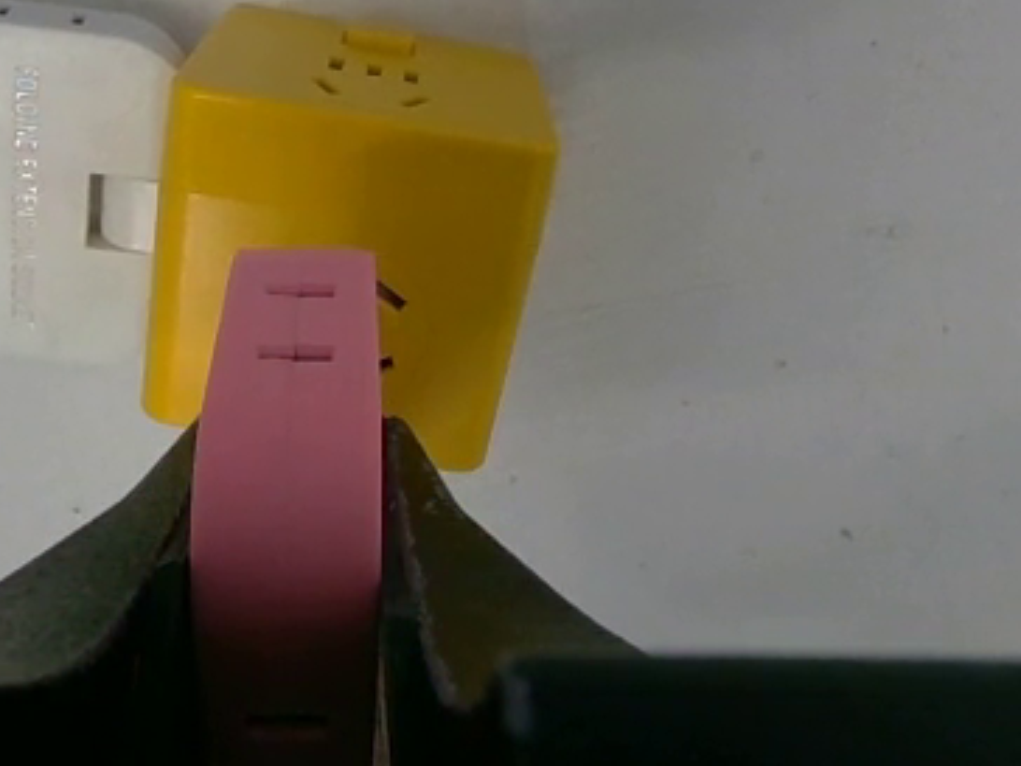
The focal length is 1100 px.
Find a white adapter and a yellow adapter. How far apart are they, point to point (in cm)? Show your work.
White adapter: pixel (12, 116), depth: about 19.0 cm
Yellow adapter: pixel (318, 133), depth: about 16.1 cm
Gap in the image plane: about 5.4 cm
Depth gap = 19.0 - 16.1 = 2.9 cm
Distance = sqrt(gap in the image plane^2 + depth gap^2) = sqrt(5.4^2 + 2.9^2) = 6.1 cm
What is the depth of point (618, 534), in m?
0.259
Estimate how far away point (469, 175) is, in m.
0.163
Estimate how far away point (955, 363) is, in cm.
23.5
